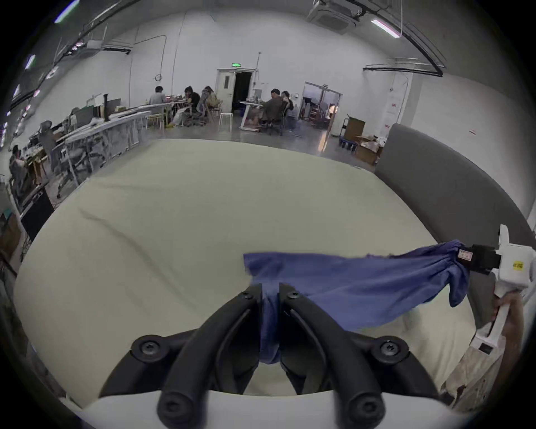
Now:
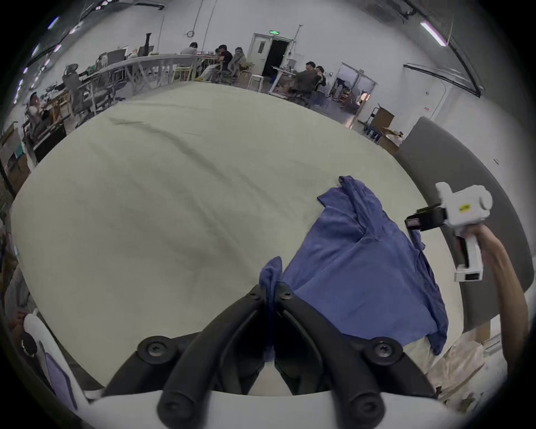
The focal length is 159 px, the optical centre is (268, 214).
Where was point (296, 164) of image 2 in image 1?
[264, 251]
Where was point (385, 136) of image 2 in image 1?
[361, 145]
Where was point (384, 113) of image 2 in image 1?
[355, 122]
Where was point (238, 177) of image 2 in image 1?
[204, 294]
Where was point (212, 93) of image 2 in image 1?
[176, 157]
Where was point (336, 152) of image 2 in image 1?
[310, 207]
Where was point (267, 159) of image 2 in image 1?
[231, 257]
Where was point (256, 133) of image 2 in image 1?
[218, 217]
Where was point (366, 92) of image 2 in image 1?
[333, 104]
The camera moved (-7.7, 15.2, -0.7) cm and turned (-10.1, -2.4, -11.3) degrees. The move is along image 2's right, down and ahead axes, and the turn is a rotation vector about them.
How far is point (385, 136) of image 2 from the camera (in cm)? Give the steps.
Match in image 1: (361, 145)
Lens distortion: too large to triangulate
Depth ~ 324.4 cm
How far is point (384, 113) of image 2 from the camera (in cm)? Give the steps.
Match in image 1: (355, 122)
Lens distortion: too large to triangulate
Depth ~ 349.4 cm
